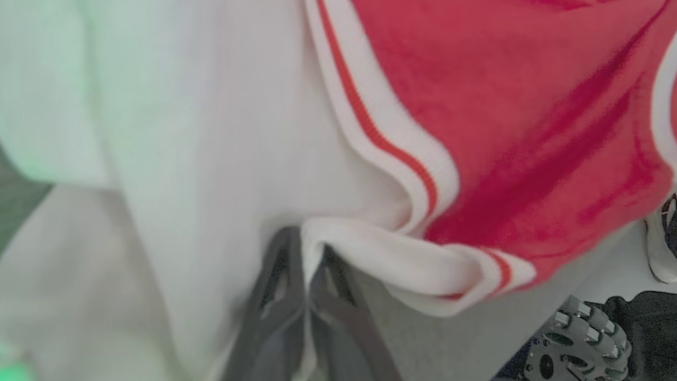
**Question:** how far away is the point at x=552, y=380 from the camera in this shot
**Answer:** I'd say 0.549 meters.

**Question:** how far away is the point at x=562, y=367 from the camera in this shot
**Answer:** I'd say 0.562 meters.

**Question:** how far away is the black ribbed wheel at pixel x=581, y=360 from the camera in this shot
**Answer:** I'd say 0.582 meters.

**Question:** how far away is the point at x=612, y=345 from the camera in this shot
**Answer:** I'd say 0.595 meters.

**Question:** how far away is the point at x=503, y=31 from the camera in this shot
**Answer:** I'd say 0.158 meters.

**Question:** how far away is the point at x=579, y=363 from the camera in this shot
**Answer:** I'd say 0.581 meters.

